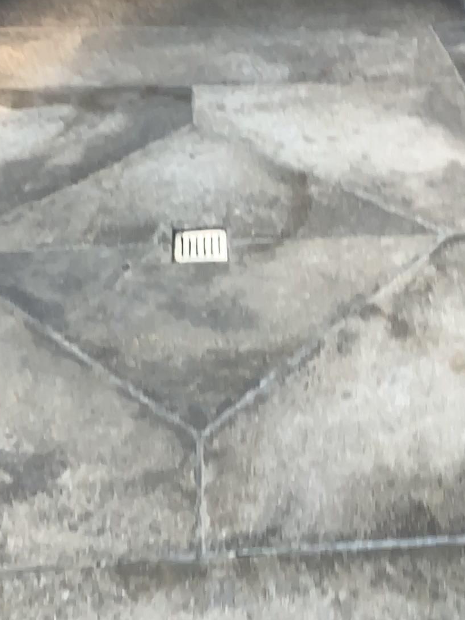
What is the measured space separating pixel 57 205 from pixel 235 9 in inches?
62.9

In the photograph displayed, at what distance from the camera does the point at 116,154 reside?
2.86 meters

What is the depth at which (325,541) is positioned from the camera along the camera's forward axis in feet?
5.75

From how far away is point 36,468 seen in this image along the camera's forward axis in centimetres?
190

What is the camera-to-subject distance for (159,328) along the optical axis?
2.22 metres

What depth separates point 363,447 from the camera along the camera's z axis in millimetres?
1921

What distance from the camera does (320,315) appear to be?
2.25 metres

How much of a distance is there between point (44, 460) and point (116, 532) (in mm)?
244

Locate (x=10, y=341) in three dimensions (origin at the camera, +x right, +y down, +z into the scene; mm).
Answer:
(-524, 71, 2196)

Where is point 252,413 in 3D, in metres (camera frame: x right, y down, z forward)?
(0.05, 0.22, 2.01)

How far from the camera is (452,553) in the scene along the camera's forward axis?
171 cm

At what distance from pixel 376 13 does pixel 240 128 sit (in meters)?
1.17

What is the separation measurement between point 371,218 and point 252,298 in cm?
49

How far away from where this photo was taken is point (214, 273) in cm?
239

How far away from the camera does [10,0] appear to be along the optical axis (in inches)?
152

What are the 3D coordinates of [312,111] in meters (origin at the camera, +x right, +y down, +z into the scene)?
(0.27, -0.68, 3.06)
